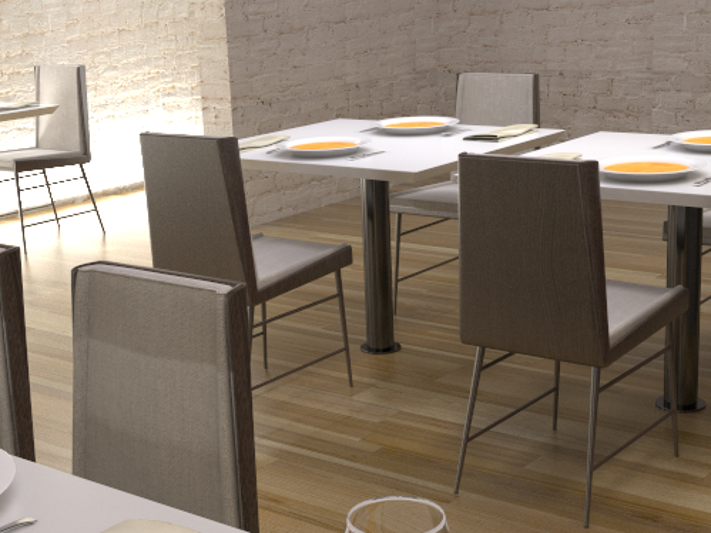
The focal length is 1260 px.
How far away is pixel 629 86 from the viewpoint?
24.0 feet

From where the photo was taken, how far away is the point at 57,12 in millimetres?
7461

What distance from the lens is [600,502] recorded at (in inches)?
129

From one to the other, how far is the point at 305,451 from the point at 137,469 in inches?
63.7

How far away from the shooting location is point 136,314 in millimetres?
2051

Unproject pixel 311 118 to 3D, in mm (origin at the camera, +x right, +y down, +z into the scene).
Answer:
(-251, -831, 7127)

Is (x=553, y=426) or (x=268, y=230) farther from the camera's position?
(x=268, y=230)

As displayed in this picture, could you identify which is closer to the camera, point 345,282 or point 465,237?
point 465,237

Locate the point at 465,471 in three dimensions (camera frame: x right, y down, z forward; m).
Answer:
(0.30, 0.56, 3.49)

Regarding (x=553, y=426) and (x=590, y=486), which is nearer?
(x=590, y=486)

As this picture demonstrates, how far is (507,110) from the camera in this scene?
5067 mm

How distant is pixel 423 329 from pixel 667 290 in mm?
1506

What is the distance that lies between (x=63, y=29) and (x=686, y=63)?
3.61 metres

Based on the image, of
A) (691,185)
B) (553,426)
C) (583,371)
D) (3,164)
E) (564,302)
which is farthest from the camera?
(3,164)

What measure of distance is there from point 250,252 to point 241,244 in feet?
0.14

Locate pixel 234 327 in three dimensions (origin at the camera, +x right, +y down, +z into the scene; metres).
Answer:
(-0.19, 0.09, 1.93)

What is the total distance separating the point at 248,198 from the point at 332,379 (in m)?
2.65

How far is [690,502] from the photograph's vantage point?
325cm

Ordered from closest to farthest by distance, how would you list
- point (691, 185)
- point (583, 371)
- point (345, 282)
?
point (691, 185)
point (583, 371)
point (345, 282)

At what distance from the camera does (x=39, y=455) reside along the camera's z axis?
3.71 metres

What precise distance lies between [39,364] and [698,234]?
7.75ft

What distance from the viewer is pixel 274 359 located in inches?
178

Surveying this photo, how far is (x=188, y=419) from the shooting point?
6.59 ft
